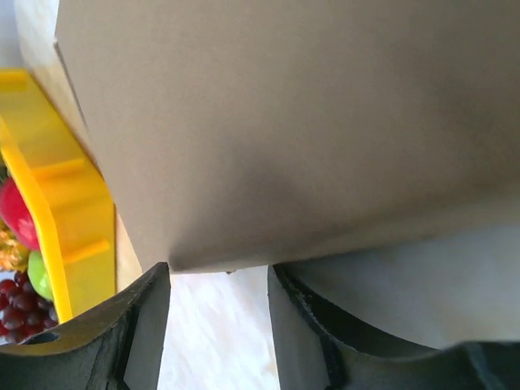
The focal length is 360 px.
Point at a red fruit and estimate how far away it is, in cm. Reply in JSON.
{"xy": [12, 208], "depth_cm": 27.4}
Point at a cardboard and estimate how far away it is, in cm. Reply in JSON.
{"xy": [276, 131], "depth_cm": 10.2}
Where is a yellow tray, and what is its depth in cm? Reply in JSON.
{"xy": [64, 191], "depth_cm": 26.0}
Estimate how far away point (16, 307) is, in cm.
40.0
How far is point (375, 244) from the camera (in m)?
0.099
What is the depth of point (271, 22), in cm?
9.3
